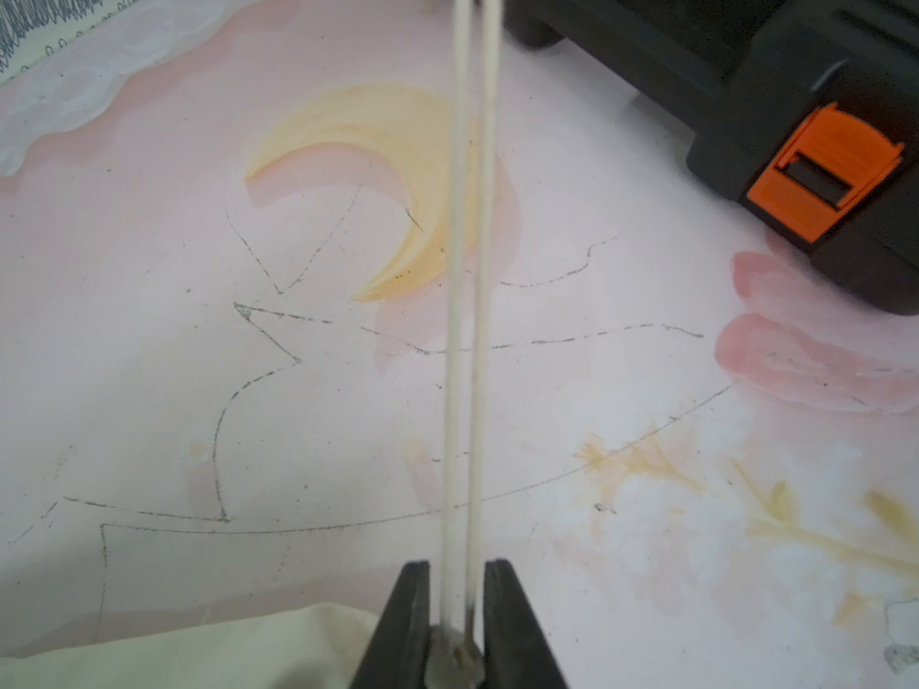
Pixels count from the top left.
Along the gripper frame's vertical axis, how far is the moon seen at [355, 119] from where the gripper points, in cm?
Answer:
up: 8.3
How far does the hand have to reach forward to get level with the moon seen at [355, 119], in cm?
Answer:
24.1
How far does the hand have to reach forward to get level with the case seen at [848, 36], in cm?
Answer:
13.5
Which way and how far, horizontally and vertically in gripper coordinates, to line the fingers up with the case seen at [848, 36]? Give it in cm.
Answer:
right: 15.1, up: 11.2
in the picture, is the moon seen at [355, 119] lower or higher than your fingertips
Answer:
Higher.
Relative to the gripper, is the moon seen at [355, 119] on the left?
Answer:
Yes.
